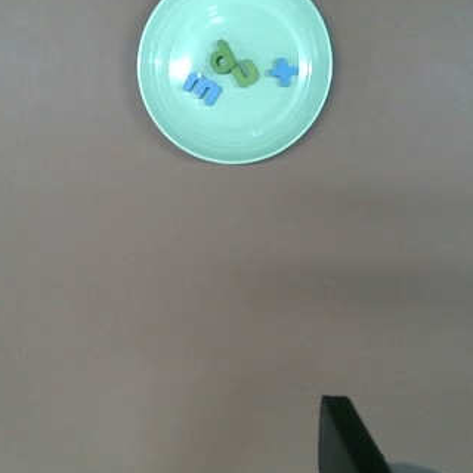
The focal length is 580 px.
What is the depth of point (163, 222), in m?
0.64
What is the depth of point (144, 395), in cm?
67.9
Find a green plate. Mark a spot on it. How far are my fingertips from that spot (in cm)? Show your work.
Where the fingertips would meet: at (150, 428), depth ≈ 16.4 cm
Green plate: at (246, 6), depth ≈ 59.4 cm
Ahead = object depth - fingertip depth = 59.4 - 16.4 = 43.0 cm
Right of the fingertips ≈ 7.2 cm
Down from the fingertips ≈ -27.5 cm
Distance = sqrt(ahead^2 + right^2 + down^2) = sqrt(43.0^2 + 7.2^2 + (-27.5)^2) = 51.5 cm
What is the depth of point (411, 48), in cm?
60.3
